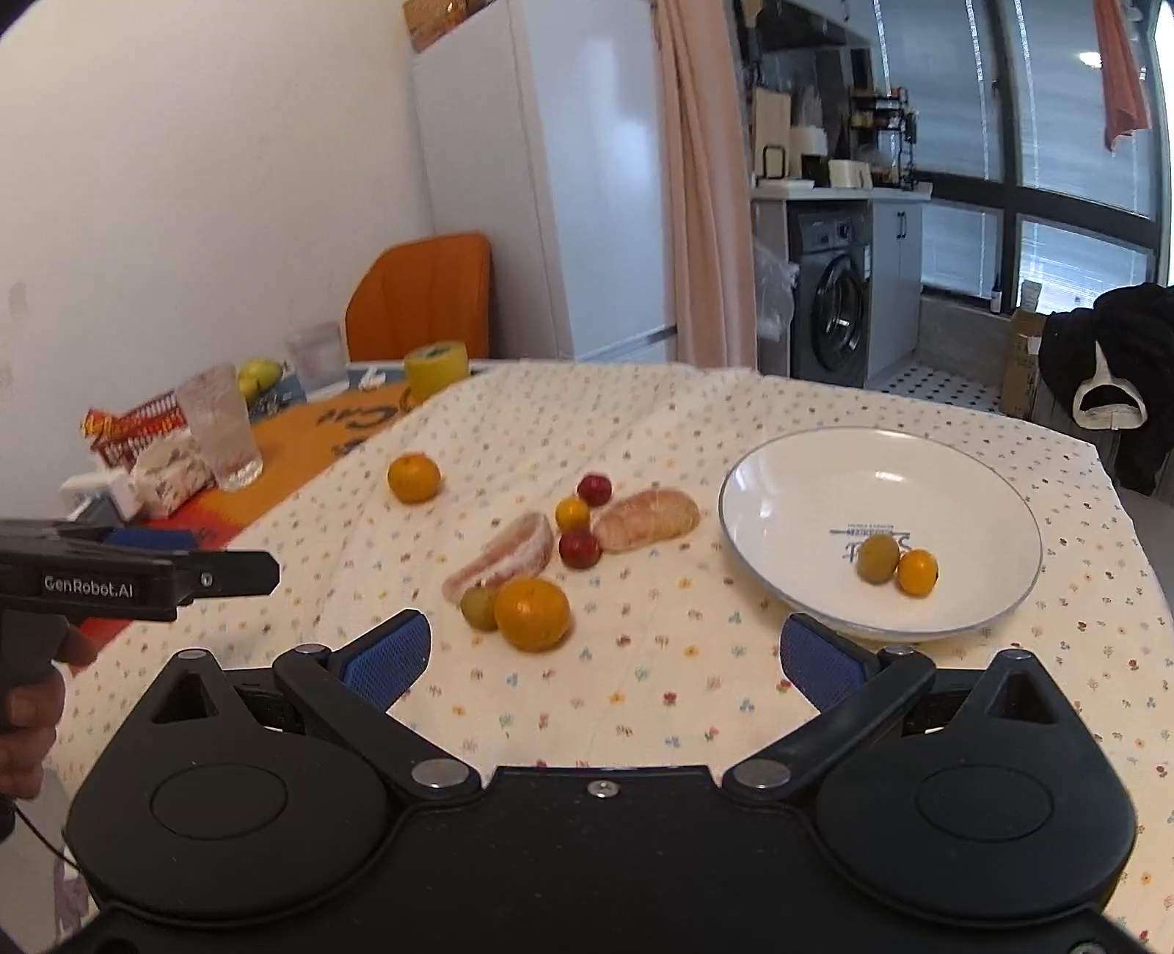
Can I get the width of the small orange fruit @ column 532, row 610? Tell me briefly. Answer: About 40 millimeters.
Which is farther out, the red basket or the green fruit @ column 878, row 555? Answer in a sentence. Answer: That's the red basket.
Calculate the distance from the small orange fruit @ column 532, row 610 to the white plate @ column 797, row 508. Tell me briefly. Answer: 189 millimeters or so.
